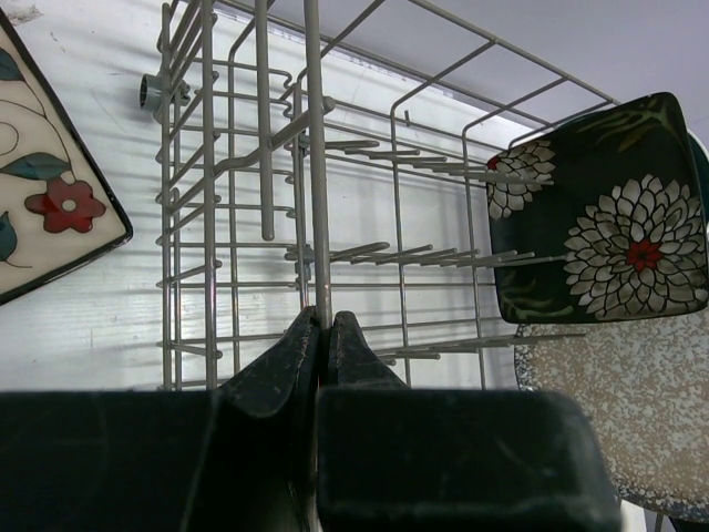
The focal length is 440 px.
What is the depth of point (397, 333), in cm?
45.2
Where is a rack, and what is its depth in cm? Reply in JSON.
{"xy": [370, 152], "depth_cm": 44.4}
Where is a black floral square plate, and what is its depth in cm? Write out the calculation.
Pixel: (622, 213)
Edge pixels: (585, 116), (607, 320)
Size in pixels = √((607 − 585)² + (320 − 116)²) = 205 px
Physical size ≈ 19.6 cm
Distance = focal length × physical size / size in pixels = 440 × 19.6 / 205 = 42.1 cm
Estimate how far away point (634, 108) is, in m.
0.382
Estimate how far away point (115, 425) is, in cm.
3.3
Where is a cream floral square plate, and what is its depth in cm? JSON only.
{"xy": [62, 216], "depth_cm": 28.9}
